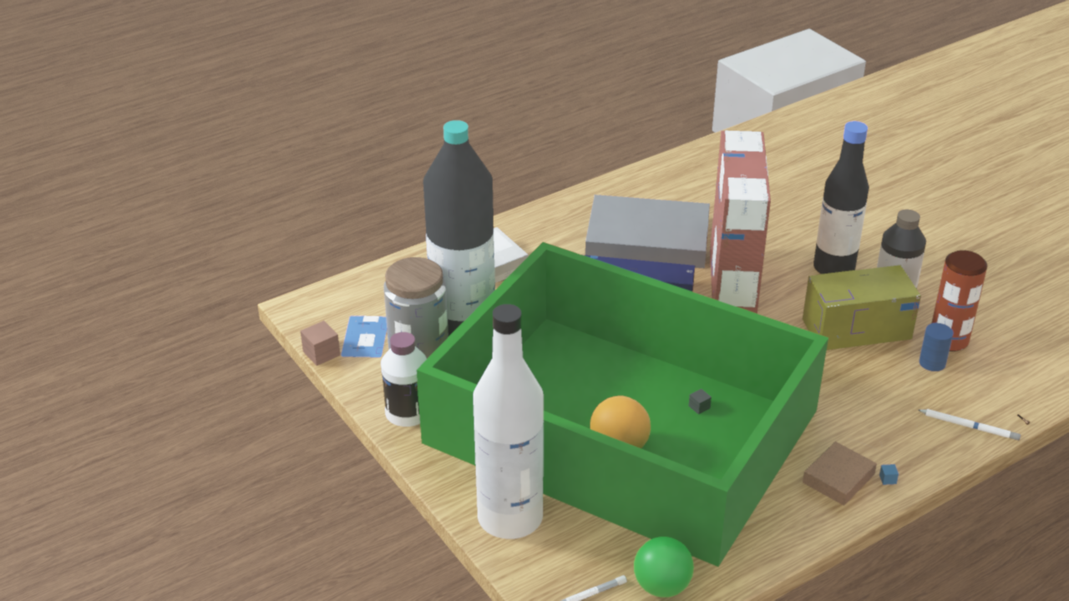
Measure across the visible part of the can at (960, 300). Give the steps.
Real span ≈ 5.2 cm
Endpoints: (937, 295), (978, 305)
Apparent span = √((978 − 937)² + (305 − 295)²) = 42 px
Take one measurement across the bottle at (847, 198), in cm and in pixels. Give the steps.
Real span ≈ 5.7 cm
Endpoints: (824, 195), (866, 201)
Apparent span = √((866 − 824)² + (201 − 195)²) = 42 px
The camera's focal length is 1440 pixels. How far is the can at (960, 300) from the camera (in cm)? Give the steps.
Depth = focal length × real span / apparent span = 1440 × 5.2 / 42 = 178.3 cm
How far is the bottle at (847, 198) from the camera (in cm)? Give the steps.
Depth = focal length × real span / apparent span = 1440 × 5.7 / 42 = 195.4 cm
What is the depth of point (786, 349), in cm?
177.2
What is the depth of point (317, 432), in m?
2.85
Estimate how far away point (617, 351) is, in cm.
190.8
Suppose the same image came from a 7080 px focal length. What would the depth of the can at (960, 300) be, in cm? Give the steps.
Depth = focal length × real span / apparent span = 7080 × 5.2 / 42 = 876.6 cm
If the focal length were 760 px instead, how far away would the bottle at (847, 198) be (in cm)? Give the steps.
Depth = focal length × real span / apparent span = 760 × 5.7 / 42 = 103.1 cm
